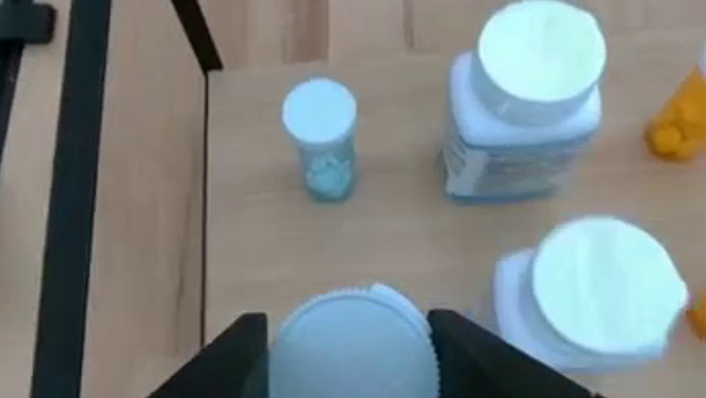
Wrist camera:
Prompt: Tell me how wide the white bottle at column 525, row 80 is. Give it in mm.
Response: 50 mm

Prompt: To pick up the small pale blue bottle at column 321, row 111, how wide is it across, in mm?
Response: 21 mm

